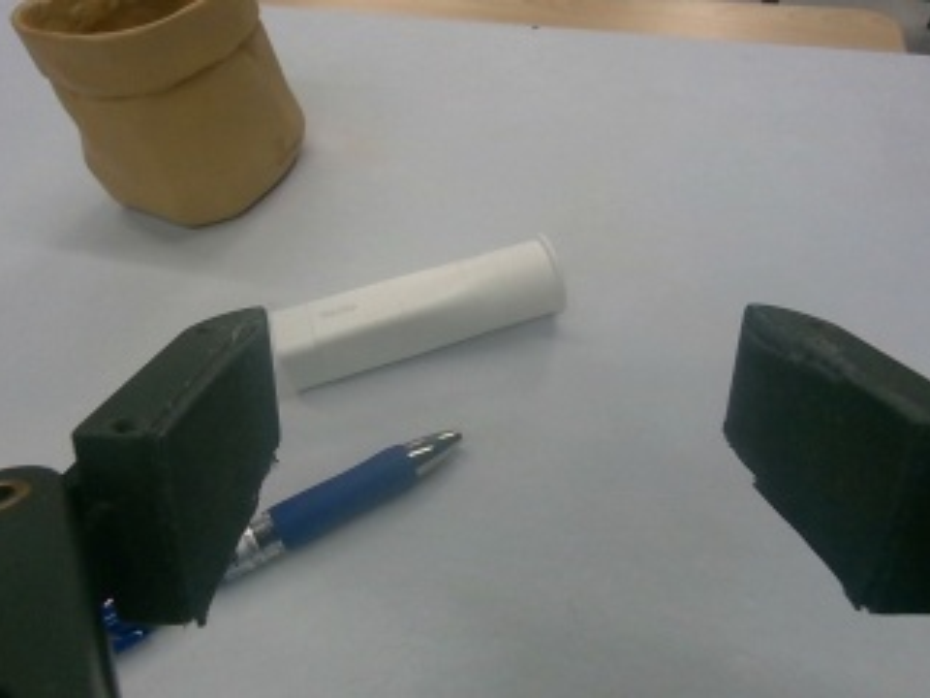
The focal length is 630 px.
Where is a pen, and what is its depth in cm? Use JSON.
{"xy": [297, 519], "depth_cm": 15.8}
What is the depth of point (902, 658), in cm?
13.7
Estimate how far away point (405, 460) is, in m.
0.167
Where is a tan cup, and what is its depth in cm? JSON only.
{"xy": [161, 71], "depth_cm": 20.5}
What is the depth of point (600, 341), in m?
0.201
